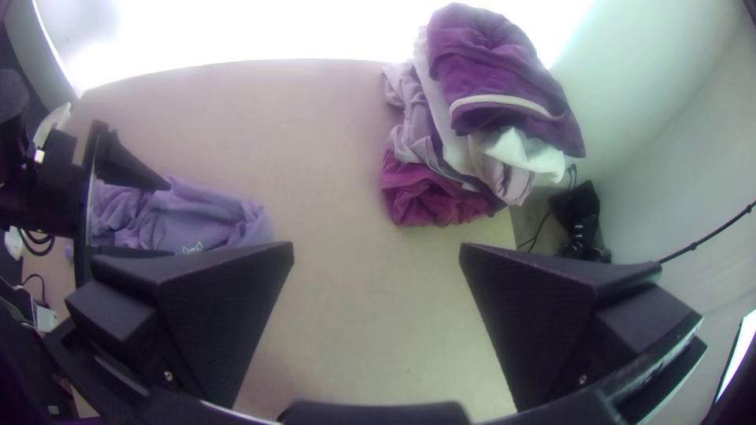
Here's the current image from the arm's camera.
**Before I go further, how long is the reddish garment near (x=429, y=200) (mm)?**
142

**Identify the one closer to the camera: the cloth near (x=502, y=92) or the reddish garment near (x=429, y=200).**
cloth

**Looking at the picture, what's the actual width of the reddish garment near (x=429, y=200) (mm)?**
74

